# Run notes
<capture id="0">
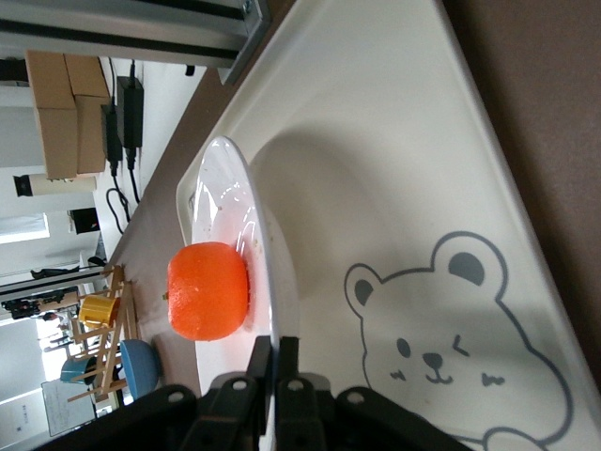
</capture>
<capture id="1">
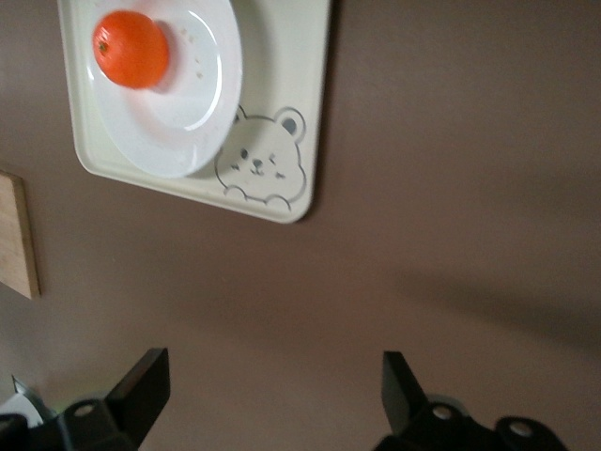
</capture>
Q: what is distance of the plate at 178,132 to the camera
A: Approximately 42 centimeters
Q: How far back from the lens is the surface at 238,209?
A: Approximately 40 centimeters
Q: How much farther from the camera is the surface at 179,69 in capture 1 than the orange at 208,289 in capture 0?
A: 16 centimeters
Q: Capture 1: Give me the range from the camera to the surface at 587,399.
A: Approximately 29 centimeters
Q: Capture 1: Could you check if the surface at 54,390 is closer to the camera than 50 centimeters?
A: No
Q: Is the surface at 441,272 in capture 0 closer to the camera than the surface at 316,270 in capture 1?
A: Yes
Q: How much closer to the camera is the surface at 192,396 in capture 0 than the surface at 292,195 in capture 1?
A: 25 centimeters
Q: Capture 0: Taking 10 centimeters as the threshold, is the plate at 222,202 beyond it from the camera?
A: Yes
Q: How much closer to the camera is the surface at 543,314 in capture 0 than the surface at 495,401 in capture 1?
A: 19 centimeters
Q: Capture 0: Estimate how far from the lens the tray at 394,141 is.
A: Approximately 18 centimeters
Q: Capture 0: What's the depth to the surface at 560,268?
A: Approximately 13 centimeters
